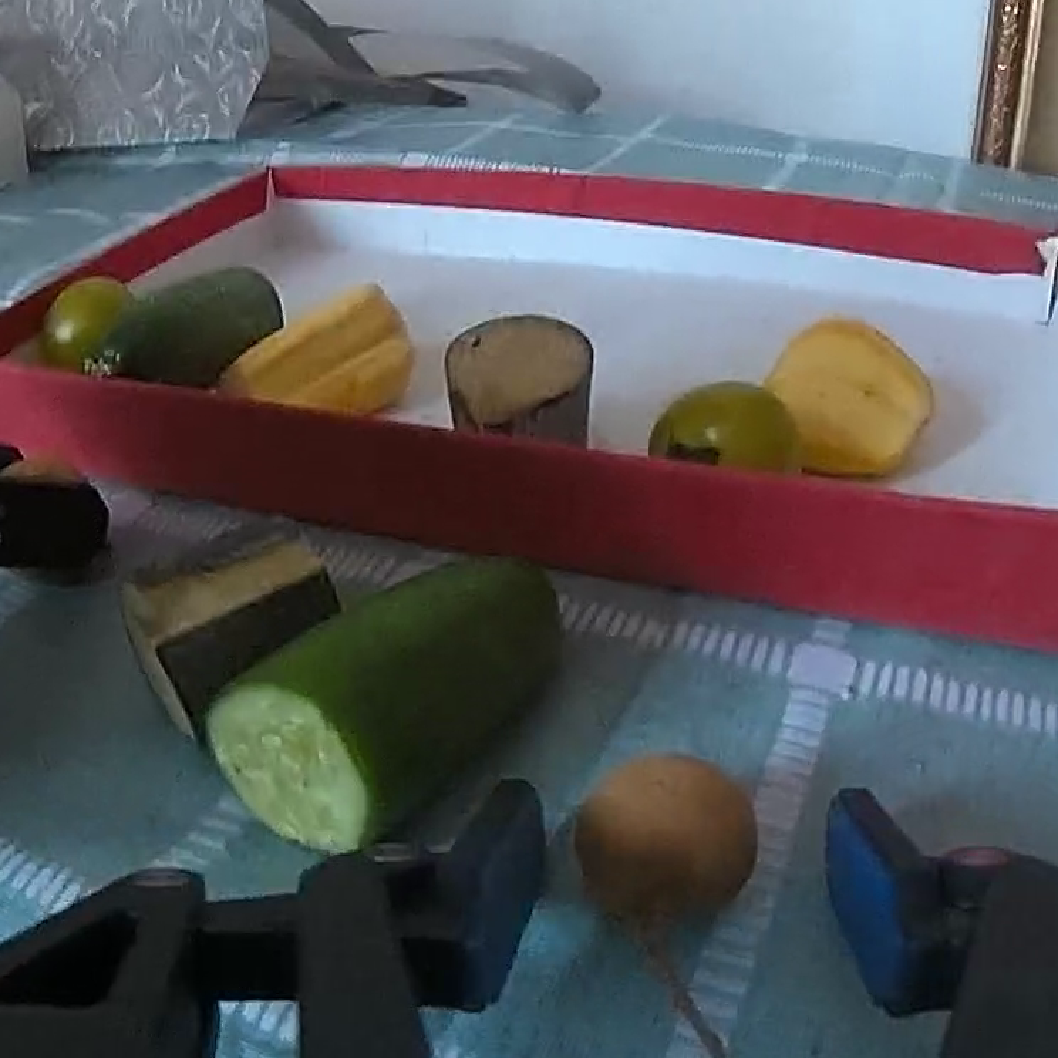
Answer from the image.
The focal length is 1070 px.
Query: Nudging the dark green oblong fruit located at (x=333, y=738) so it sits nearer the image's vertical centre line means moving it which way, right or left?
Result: right
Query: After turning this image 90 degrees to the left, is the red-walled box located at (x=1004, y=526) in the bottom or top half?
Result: top
